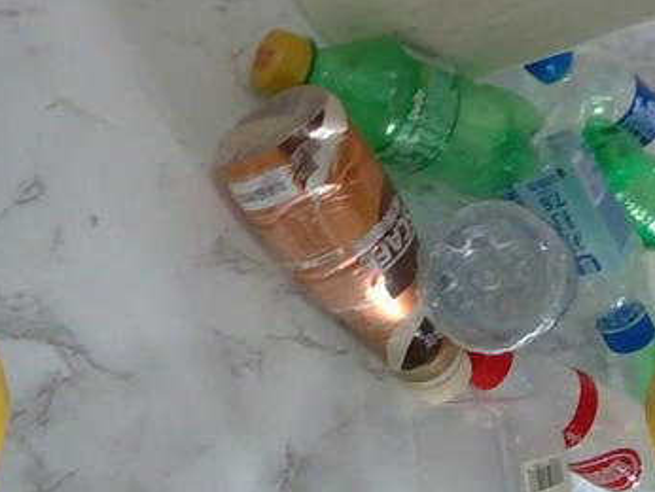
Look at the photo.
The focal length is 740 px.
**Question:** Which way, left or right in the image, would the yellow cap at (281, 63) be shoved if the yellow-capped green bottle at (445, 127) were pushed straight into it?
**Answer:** Left

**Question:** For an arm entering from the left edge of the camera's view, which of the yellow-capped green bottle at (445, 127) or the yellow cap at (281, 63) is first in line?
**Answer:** The yellow cap

